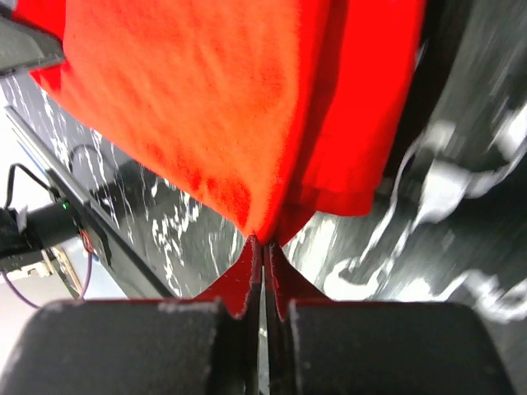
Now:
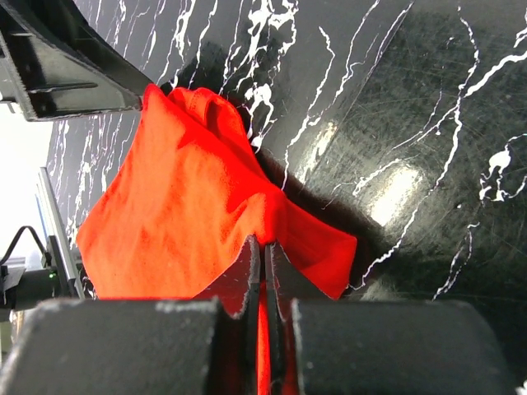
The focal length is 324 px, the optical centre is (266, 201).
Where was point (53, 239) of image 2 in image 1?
[51, 172]
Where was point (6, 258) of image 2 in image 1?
[9, 201]
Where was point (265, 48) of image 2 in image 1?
out of view
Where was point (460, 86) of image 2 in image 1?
out of view
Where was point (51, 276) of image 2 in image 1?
[64, 206]
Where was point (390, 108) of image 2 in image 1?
out of view
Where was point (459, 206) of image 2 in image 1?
out of view
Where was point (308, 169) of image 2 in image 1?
out of view
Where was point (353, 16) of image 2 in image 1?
out of view
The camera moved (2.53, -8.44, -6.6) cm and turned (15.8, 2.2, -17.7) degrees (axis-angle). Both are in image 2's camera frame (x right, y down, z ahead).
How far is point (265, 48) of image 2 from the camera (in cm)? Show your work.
Match in image 1: out of view, so can't triangulate
Depth ~ 20.3 cm
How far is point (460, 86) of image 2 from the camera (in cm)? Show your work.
Match in image 1: out of view, so can't triangulate
Depth ~ 12.4 cm
